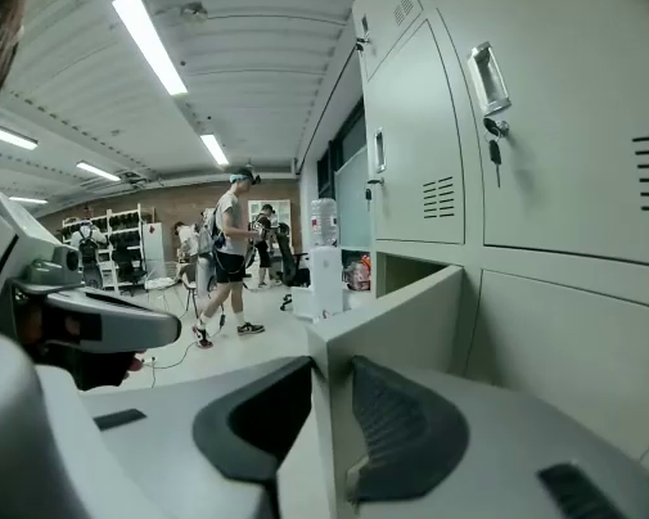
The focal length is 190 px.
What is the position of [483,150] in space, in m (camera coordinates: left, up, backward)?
(-0.199, 0.137, -0.180)

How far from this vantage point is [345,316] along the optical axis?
0.12 meters

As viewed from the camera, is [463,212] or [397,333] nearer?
[397,333]

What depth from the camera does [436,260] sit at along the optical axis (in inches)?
11.30

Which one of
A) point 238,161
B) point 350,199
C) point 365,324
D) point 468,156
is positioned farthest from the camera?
point 238,161

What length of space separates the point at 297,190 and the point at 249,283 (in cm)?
247.7

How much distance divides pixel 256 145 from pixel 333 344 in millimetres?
4324

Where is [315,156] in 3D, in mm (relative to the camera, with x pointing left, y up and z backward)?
(190, 2101, -3641)

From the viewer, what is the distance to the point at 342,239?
9.950 ft

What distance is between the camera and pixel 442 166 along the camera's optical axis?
0.25 metres

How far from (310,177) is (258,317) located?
2.99 metres

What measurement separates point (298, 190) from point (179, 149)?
9.094 ft

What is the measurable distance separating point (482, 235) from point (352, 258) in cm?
246.7

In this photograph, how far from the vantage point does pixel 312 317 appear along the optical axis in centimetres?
202.5

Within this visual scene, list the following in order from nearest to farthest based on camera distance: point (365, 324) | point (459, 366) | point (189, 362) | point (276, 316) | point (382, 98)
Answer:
1. point (365, 324)
2. point (459, 366)
3. point (382, 98)
4. point (189, 362)
5. point (276, 316)

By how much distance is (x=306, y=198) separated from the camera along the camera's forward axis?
13.016 feet

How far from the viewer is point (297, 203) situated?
463.0 cm

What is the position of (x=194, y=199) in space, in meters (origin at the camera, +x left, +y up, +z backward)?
(3.214, 1.478, -4.169)

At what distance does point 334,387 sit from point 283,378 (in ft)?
0.14

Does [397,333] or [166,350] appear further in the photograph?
[166,350]

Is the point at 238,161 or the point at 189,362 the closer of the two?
the point at 189,362

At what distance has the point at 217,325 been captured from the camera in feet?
6.94

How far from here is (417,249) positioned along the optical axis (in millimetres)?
334
